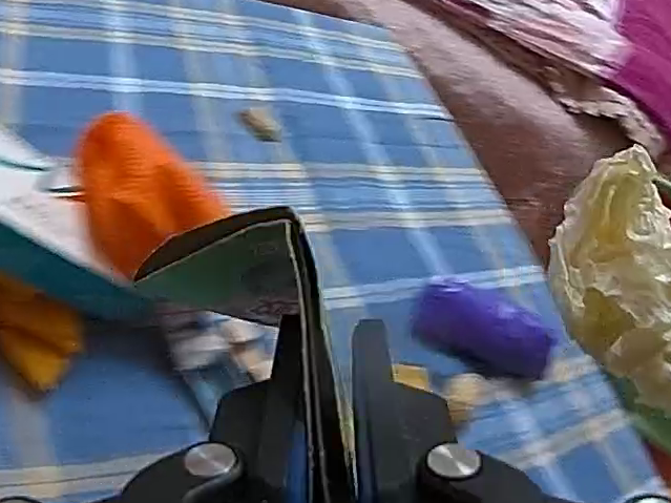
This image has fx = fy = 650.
From this photo, how wide is the purple wrapper at 480,326 (centimetres)? -> 3.5 centimetres.
how far away is the purple wrapper at 480,326 from the camera in this shot
Use centimetres. -> 30.2 centimetres.
